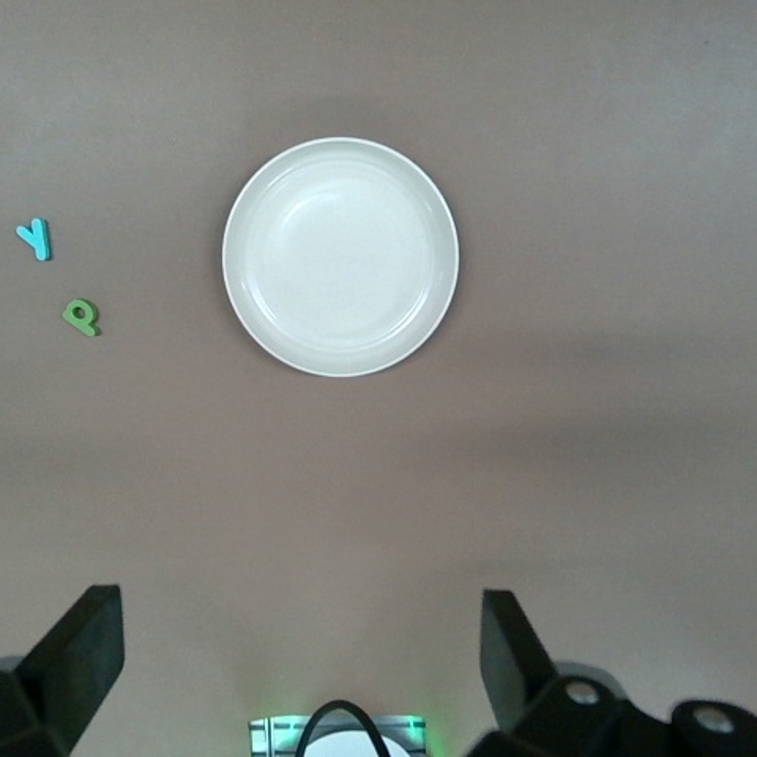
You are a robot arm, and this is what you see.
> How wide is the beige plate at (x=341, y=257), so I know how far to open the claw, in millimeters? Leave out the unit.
199
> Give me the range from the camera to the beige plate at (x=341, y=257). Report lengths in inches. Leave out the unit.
20.8
